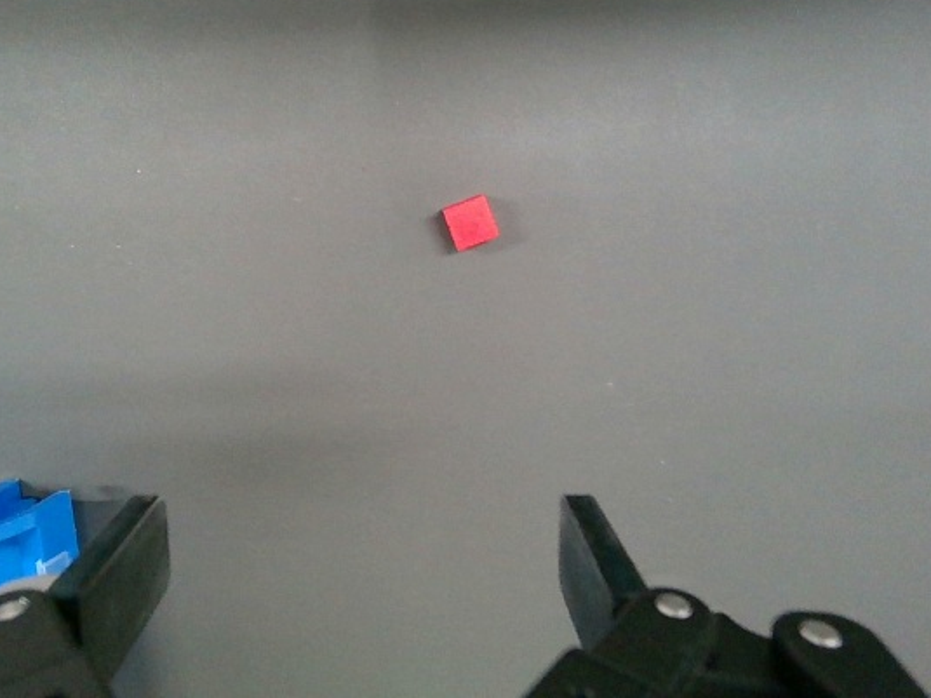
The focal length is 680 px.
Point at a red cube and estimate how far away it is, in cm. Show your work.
Position in the image: (470, 225)
Endpoints: (449, 231), (493, 214)
Size in pixels = √((493 − 449)² + (231 − 214)²) = 47 px
Physical size ≈ 3.9 cm
Distance from the camera = focal length × physical size ÷ size in pixels = 680 × 3.9 ÷ 47 = 56.4 cm
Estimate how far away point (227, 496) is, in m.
0.626
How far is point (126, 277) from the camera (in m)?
0.603
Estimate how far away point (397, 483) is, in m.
0.617
